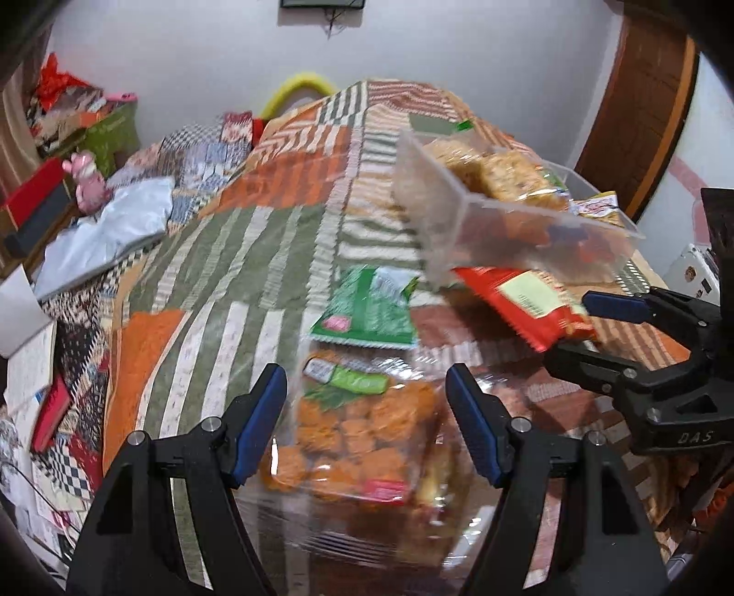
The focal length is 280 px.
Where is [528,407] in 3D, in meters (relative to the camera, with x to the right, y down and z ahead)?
(0.095, 0.066, 0.138)

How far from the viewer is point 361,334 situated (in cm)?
15.1

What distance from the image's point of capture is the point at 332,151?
36.0cm

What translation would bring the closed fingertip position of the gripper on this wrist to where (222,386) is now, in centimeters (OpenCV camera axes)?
(-7.7, 1.4, 0.0)

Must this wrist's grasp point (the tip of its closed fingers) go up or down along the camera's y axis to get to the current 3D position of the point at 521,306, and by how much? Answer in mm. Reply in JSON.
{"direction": "up", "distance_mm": 29}

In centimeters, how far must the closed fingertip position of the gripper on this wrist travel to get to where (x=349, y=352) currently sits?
2.5

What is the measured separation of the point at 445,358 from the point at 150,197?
70.0cm

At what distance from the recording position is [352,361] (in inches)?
5.71

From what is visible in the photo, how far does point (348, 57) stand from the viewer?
1.07 metres

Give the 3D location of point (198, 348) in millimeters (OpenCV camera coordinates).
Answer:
(-99, 31, 142)

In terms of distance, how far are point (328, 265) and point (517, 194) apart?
0.15m

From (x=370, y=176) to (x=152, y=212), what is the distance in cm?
45.0

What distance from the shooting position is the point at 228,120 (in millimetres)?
717

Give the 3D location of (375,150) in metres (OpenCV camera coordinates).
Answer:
(0.011, -0.212, 0.373)

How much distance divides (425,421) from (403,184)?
219 mm

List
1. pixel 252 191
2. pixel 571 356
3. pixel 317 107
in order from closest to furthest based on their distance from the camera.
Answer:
pixel 571 356
pixel 252 191
pixel 317 107

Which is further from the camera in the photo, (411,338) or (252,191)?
(252,191)

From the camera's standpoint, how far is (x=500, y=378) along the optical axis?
0.15m

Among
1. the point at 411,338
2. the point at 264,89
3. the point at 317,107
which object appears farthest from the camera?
the point at 264,89

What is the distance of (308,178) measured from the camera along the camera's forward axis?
34.2 centimetres

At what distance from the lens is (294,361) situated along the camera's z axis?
150 mm

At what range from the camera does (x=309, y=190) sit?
28.1cm

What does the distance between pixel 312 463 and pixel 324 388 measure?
37mm

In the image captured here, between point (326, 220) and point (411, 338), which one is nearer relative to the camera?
point (411, 338)

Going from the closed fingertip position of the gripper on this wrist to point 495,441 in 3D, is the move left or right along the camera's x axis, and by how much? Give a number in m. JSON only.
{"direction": "right", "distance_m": 0.037}

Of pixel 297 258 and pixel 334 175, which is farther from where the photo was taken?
pixel 334 175

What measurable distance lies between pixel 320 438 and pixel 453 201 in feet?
0.48
